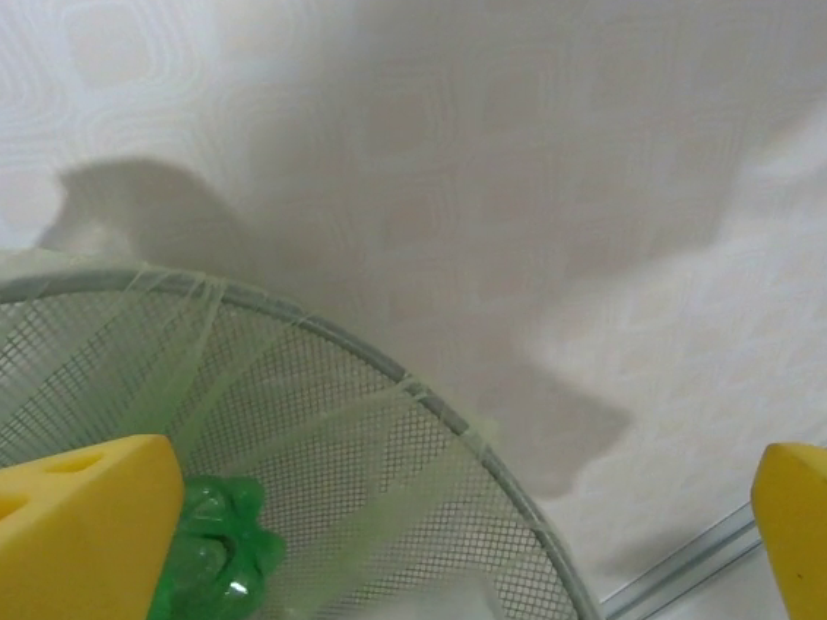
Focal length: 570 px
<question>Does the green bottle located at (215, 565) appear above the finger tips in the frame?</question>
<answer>no</answer>
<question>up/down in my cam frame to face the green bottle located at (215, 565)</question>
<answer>down</answer>
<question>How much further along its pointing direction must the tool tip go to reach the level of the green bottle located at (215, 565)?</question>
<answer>7.3cm</answer>
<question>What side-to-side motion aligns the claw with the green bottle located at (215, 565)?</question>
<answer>10.0cm to the left</answer>
